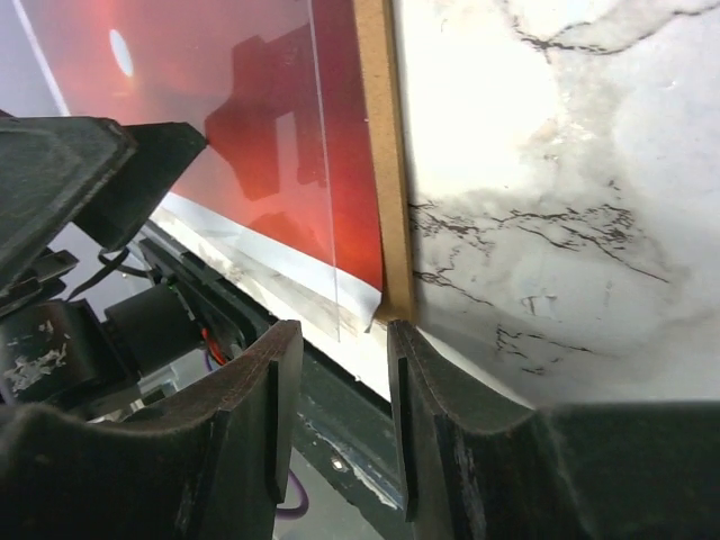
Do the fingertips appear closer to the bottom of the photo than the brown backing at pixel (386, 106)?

yes

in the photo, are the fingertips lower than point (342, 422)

no

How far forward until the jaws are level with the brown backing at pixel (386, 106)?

30mm

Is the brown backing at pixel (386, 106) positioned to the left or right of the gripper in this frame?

right

